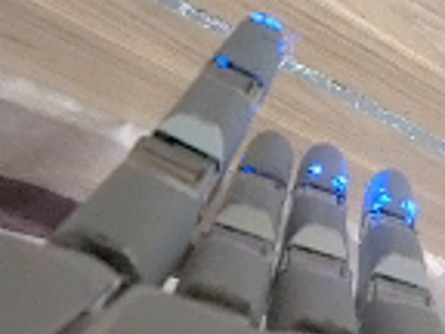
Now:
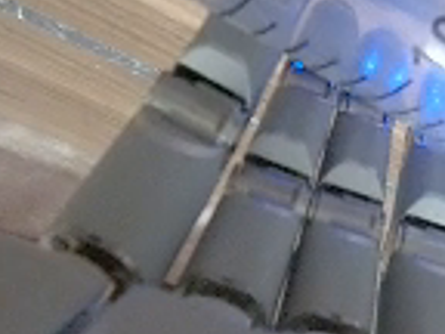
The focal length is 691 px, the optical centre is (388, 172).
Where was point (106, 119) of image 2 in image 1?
[114, 60]
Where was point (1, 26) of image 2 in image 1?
out of view
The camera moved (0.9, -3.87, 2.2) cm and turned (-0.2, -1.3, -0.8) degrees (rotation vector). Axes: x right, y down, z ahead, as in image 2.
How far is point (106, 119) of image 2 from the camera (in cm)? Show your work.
Same point in image 1: (114, 60)
Lens distortion: small, but non-square pixels can throw off triangulation
Estimated depth ≈ 42.6 cm
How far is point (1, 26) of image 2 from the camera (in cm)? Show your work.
Same point in image 1: out of view, so can't triangulate
Estimated depth ≈ 31.4 cm
